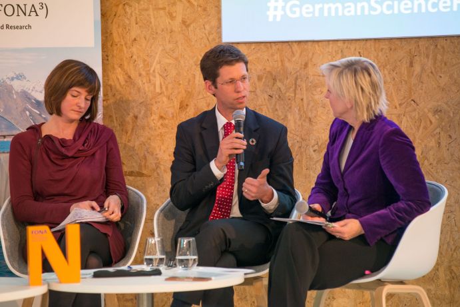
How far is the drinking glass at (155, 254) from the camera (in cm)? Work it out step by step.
Opposite edges: (154, 237), (154, 268)
Physical span ≈ 11.8 cm
Span in the image = 268 − 237 = 31 px
Focal length ≈ 1240 px
Depth = focal length × physical span / span in the image = 1240 × 11.8 / 31 = 472.0 cm
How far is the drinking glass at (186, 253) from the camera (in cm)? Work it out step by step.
Opposite edges: (186, 237), (186, 269)
Physical span ≈ 11.8 cm
Span in the image = 269 − 237 = 32 px
Depth = focal length × physical span / span in the image = 1240 × 11.8 / 32 = 457.2 cm
